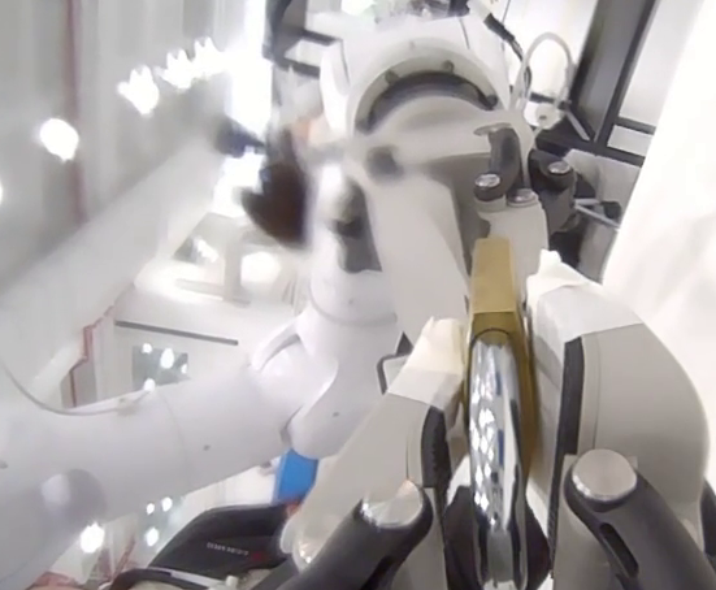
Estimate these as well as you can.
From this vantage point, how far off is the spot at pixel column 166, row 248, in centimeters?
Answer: 548.8 cm
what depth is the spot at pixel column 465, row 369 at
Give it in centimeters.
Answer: 10.8 cm
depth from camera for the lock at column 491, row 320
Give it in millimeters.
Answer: 102 mm
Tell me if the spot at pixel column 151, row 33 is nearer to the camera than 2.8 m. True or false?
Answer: false
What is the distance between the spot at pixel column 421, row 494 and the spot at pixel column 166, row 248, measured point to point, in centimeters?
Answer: 561.7 cm
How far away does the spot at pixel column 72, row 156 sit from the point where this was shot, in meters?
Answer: 5.024 m
